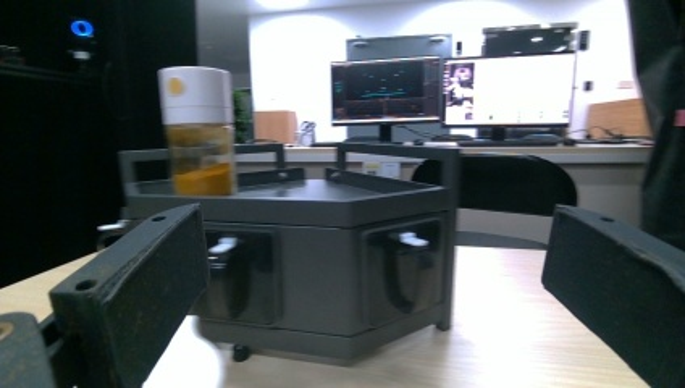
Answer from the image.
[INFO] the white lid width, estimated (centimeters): 5.0
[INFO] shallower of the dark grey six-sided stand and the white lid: dark grey six-sided stand
